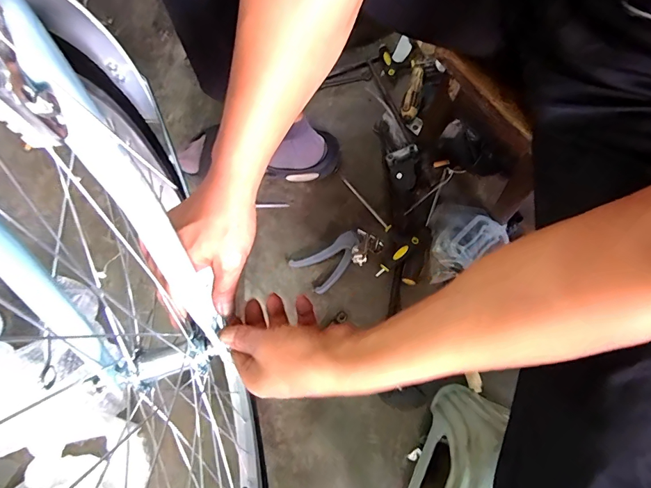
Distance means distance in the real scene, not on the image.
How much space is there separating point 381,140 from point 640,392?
0.559 meters

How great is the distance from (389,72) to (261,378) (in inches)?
24.21

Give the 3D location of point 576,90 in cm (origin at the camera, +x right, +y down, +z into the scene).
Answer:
(23.0, -14.1, 34.3)

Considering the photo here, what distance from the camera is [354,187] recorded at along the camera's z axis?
72.7 centimetres

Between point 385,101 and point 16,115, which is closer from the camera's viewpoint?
point 16,115

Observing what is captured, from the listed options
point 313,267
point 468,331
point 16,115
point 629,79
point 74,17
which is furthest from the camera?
point 313,267

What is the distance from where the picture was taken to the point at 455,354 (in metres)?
0.270

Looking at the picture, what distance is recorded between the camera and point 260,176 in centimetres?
36.0

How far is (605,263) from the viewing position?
0.218 metres

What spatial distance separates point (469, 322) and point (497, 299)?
2.4cm

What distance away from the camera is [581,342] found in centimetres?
23.2

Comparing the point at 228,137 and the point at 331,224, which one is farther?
the point at 331,224

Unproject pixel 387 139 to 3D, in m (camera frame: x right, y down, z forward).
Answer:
(0.114, -0.192, 0.722)

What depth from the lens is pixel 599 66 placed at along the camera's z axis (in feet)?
1.023

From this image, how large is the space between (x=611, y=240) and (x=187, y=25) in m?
0.456

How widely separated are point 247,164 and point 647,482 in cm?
41.0

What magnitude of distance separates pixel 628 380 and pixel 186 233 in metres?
0.382

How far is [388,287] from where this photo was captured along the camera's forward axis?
670 millimetres

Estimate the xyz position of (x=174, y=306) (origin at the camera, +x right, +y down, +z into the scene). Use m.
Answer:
(-0.136, 0.056, 0.376)

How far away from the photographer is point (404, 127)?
0.728 m

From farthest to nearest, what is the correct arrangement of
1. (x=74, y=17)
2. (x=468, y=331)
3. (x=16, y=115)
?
(x=74, y=17) → (x=468, y=331) → (x=16, y=115)

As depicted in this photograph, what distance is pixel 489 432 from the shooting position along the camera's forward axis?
0.455 meters

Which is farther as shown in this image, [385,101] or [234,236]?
[385,101]
